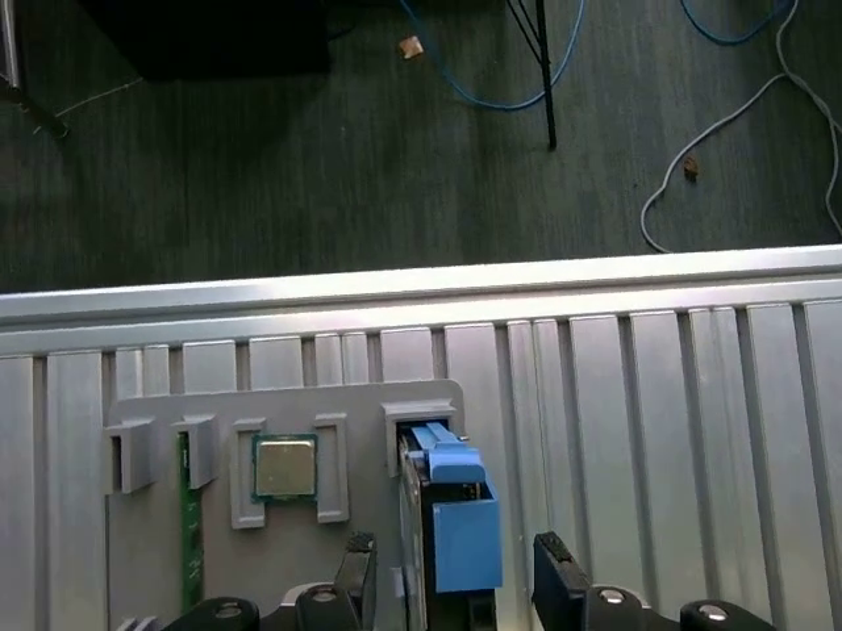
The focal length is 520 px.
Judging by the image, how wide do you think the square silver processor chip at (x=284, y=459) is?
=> Just about 3.3 cm.
